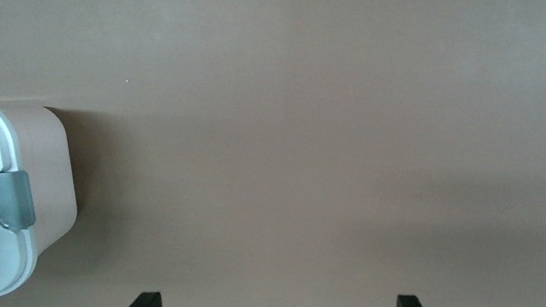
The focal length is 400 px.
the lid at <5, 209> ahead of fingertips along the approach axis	271 millimetres
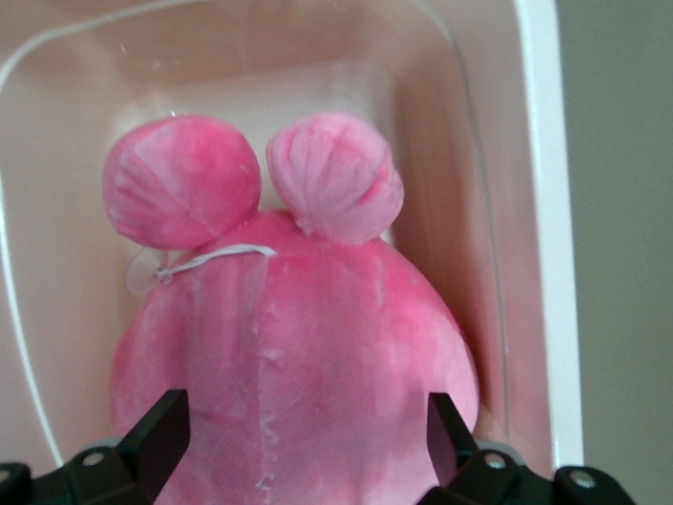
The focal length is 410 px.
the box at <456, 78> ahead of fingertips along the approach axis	39 millimetres
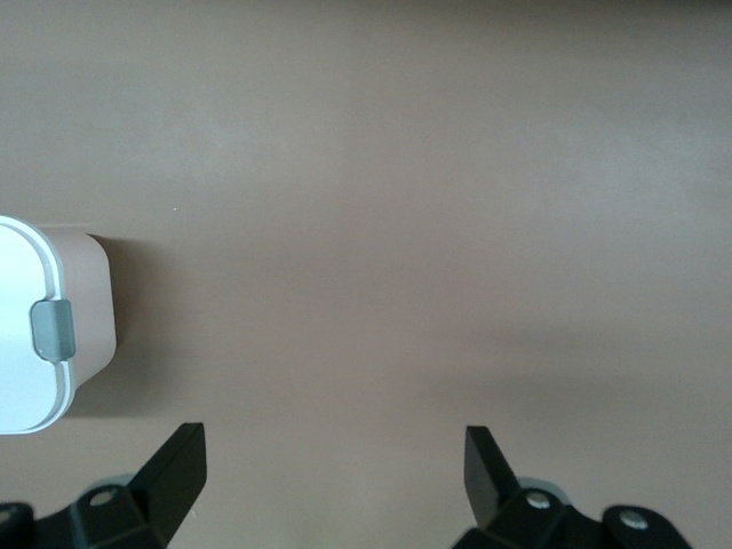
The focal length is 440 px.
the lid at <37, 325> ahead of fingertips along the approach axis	298 millimetres
